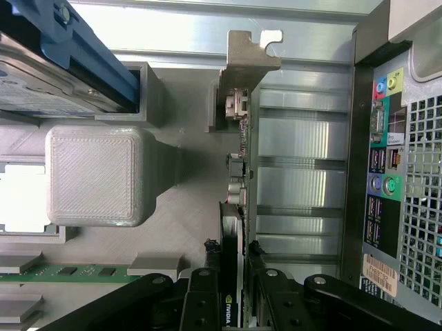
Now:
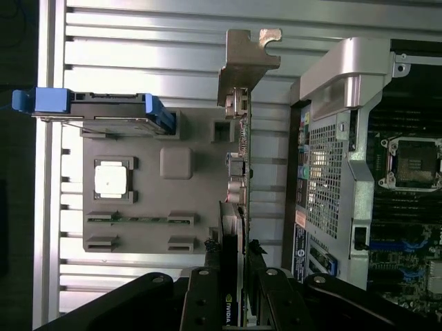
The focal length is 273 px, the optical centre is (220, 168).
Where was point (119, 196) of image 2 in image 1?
[41, 230]
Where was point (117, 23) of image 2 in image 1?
out of view
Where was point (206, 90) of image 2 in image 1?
[201, 38]
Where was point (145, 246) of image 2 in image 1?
hidden
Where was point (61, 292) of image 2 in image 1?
out of view
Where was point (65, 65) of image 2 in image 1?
out of view
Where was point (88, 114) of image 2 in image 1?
out of view
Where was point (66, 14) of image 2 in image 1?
out of view
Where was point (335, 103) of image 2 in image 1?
out of view
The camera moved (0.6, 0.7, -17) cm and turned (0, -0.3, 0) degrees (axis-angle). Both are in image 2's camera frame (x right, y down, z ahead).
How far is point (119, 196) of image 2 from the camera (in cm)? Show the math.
In image 1: (41, 230)
Lens distortion: small
With the camera's turn undone = (41, 230) rotated by (0, 0.3, 0) degrees = (43, 230)
Disparity in x = 43 − 119 = -76 px
Pixels from centre = 43 − 220 = -177 px
Depth = (focal length × move right − pixels from centre × move ahead) / disparity = (273 × 0.6 − (-177) × (-17)) / (-76) = (163.8 − 3009) / (-76) = -2845.2 / (-76) = 37.4 cm
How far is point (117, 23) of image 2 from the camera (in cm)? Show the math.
In image 1: out of view, so can't triangulate
Depth by eye ≈ 38.3 cm
